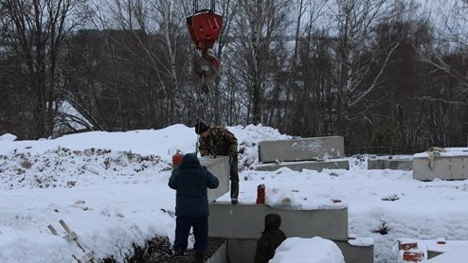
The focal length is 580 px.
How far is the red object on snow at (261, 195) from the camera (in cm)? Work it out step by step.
Opposite edges: (261, 183), (260, 204)
True size ≈ 31.3 cm
Apparent size = sqrt((261 - 260)^2 + (204 - 183)^2) = 21 px
Distance from the camera = focal length * true size / apparent size = 580 * 31.3 / 21 = 864.5 cm
